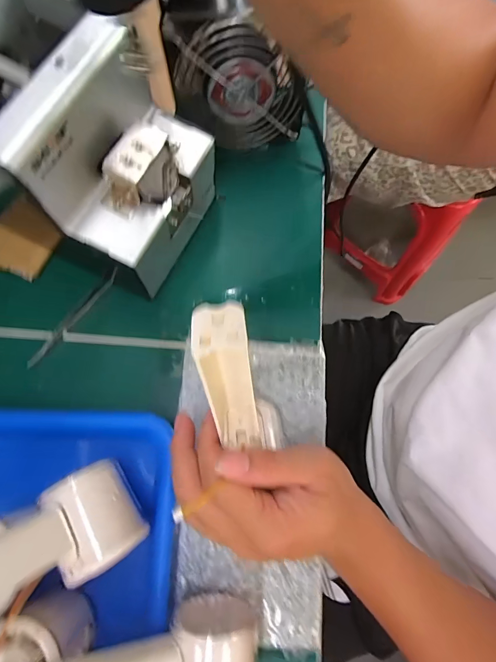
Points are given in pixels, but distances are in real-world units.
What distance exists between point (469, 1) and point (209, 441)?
0.968 ft

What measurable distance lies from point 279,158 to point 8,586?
1.285 ft

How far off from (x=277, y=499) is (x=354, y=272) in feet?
2.88

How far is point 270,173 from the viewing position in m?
0.36

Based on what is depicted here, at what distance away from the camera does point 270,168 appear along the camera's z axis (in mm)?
361

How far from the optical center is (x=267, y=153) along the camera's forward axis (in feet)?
1.18

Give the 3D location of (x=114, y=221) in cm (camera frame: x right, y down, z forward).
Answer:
(-9.5, -7.8, 25.4)

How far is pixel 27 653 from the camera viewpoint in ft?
0.66

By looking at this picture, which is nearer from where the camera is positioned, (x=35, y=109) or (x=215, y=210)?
(x=35, y=109)

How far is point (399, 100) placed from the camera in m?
0.20

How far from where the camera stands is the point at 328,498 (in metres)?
0.21

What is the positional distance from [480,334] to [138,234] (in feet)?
0.84

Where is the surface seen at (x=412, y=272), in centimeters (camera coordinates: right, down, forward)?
(45.8, -16.3, 98.0)

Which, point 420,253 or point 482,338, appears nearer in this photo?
point 482,338

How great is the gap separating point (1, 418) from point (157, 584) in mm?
170

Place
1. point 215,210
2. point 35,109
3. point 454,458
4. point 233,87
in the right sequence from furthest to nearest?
point 215,210 → point 233,87 → point 454,458 → point 35,109

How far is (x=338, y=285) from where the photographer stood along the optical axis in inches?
40.21

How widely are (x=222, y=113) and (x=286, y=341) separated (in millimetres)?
220

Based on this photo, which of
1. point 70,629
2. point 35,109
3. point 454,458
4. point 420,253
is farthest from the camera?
point 420,253

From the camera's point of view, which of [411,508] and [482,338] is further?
[411,508]

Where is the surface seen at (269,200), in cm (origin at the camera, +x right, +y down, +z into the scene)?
(2.3, -13.5, 36.5)

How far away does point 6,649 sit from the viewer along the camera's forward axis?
20.1cm

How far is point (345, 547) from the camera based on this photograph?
0.22 meters
